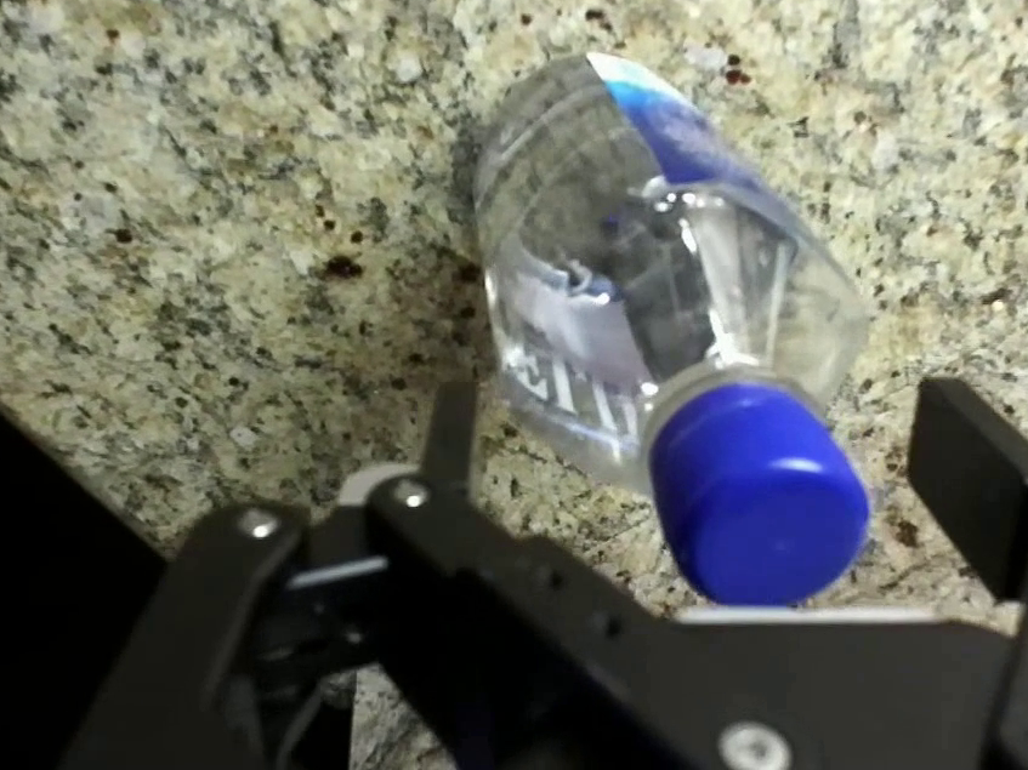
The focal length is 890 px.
How far should the bottle at (682,317) move left/right, up/down and forward/back, in the camera's frame, to reach where the blue cap at (757,489) is? [m]
0.004 to the right, then 0.023 down, then 0.033 back
Is the blue cap at (757,489) narrow enough for the jaws at an opening of 0.013 m? (Y/N)
N
